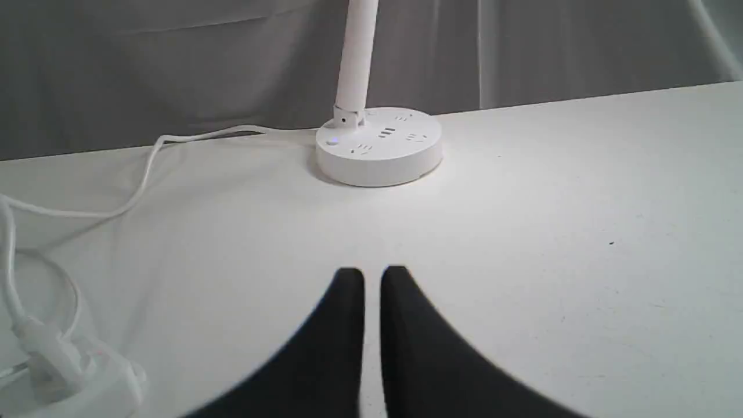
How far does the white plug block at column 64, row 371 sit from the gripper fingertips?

around 26.5 centimeters

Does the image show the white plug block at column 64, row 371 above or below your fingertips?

below

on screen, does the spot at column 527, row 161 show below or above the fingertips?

above

